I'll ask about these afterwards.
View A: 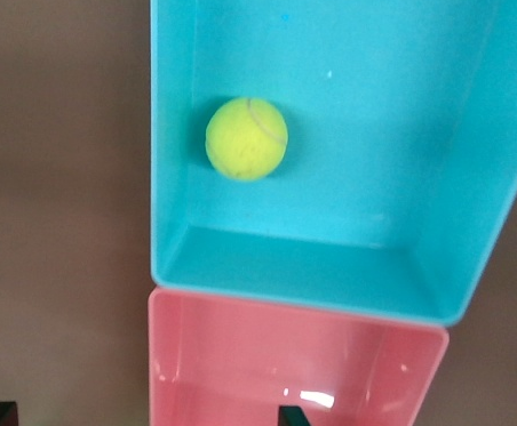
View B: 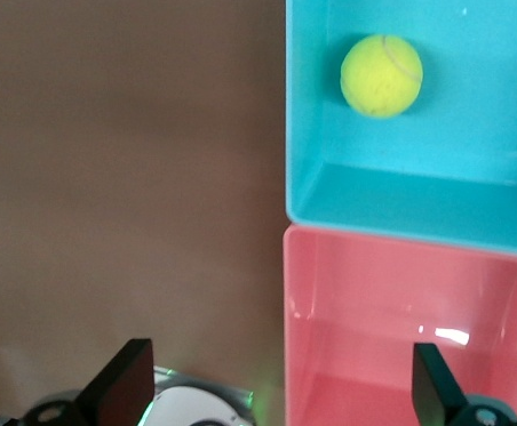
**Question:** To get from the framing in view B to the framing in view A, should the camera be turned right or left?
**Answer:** right

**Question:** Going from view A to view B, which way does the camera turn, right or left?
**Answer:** left

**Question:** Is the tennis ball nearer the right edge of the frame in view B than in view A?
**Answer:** yes

